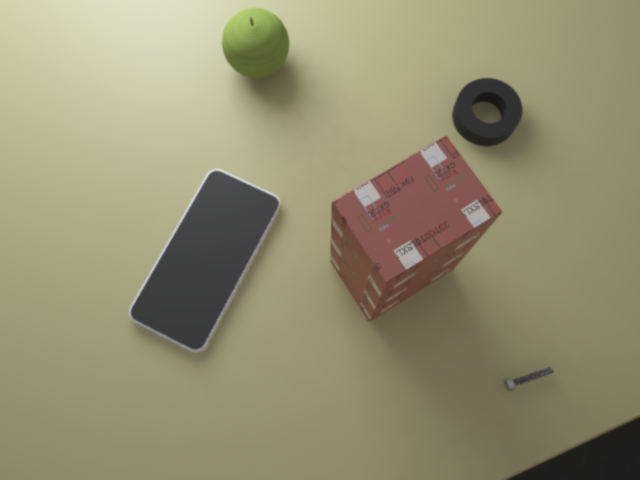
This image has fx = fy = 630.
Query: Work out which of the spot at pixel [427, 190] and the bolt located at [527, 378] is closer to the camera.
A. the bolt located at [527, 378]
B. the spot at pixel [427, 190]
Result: B
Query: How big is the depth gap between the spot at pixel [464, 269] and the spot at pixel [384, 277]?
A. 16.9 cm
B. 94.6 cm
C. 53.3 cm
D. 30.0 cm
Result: A
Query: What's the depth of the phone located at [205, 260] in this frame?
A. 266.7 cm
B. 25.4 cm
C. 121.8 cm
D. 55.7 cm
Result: D
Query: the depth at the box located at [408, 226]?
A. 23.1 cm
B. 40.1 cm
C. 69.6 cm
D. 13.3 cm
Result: B
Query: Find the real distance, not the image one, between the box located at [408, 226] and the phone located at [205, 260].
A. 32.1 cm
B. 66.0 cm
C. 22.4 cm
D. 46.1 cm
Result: C
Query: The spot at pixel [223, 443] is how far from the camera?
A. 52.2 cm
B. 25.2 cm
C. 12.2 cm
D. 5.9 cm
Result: A
